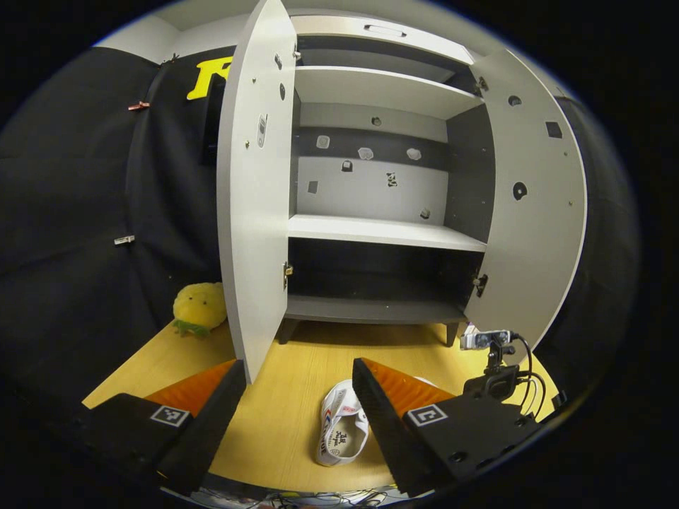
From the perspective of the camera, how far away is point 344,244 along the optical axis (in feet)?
2.215

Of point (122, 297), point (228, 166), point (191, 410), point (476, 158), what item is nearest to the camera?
point (191, 410)

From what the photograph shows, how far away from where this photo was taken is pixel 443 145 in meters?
0.631

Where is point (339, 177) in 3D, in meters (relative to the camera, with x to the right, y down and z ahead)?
(0.008, -0.268, 0.657)

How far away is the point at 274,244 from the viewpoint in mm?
328

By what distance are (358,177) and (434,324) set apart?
0.562m

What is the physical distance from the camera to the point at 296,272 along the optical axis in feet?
2.126

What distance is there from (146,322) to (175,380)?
63.1 centimetres

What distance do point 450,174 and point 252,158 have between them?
66.1 cm

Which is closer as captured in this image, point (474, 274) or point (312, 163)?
point (474, 274)

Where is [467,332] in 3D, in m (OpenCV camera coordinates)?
(0.380, 0.246, 0.542)

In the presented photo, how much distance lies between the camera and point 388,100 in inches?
20.47

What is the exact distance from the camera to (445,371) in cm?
43.8

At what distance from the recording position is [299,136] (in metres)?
0.601

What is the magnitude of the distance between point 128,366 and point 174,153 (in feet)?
2.747

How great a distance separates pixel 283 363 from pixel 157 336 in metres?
0.348

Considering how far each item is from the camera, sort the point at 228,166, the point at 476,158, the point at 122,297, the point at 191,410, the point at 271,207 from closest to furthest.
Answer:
the point at 191,410, the point at 228,166, the point at 271,207, the point at 476,158, the point at 122,297

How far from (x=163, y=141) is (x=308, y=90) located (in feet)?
1.983

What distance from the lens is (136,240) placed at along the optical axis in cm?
62.2

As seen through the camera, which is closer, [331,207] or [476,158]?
[476,158]

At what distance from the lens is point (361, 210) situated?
694 mm

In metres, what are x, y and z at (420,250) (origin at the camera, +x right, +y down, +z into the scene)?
(0.265, -0.015, 0.703)

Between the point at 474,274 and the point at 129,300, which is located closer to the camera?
the point at 474,274
